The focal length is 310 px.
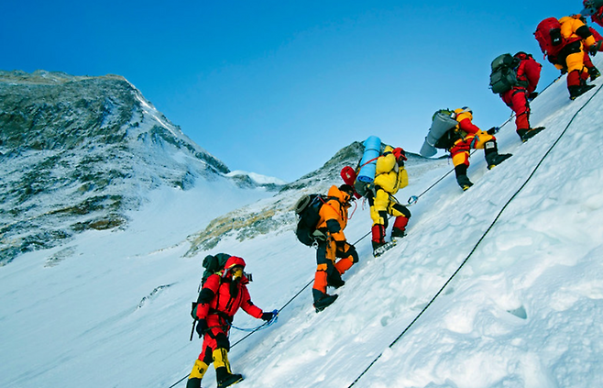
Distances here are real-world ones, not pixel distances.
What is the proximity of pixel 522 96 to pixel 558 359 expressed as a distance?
213 inches

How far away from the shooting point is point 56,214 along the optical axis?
38750mm

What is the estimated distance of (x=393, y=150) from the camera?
207 inches

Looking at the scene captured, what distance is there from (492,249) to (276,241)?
476 inches

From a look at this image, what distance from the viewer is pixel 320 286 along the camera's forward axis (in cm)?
447

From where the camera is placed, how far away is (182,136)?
78.1 meters

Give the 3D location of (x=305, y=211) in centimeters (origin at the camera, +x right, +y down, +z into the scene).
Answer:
(7, 28, 492)

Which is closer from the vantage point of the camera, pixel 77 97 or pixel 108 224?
pixel 108 224

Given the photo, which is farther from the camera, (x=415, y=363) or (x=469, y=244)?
(x=469, y=244)

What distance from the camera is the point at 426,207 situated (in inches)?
222

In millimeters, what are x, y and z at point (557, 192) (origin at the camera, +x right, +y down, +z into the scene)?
(1922, -14, 2299)

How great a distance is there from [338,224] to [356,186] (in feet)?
3.07

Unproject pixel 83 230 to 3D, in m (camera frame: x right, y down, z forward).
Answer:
(-26.00, 4.38, 36.59)

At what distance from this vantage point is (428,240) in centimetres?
333

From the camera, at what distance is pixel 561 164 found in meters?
2.62

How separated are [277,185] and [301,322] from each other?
59649mm

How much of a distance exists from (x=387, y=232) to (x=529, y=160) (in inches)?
115

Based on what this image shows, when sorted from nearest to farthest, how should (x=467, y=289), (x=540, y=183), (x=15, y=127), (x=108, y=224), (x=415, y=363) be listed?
1. (x=415, y=363)
2. (x=467, y=289)
3. (x=540, y=183)
4. (x=108, y=224)
5. (x=15, y=127)

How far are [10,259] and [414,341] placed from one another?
40.6m

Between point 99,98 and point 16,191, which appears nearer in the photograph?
point 16,191

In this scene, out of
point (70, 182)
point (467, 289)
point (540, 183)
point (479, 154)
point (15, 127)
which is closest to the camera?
point (467, 289)

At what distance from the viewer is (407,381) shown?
1.72 m

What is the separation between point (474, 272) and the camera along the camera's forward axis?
2.26 meters
